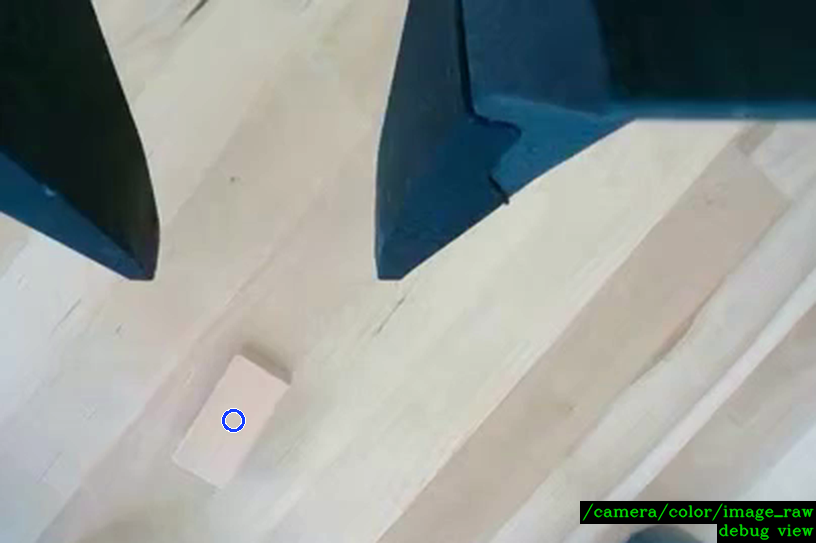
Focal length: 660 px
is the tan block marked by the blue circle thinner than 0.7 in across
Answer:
Nope.
